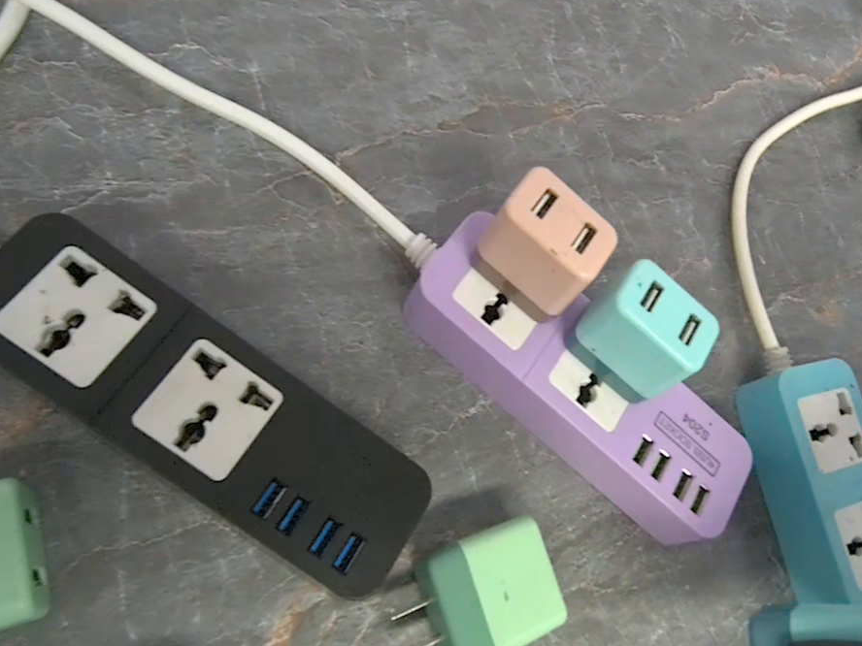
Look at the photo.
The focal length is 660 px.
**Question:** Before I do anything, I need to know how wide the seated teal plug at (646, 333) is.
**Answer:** roughly 4.4 cm

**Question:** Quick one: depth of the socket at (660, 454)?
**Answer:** roughly 27.4 cm

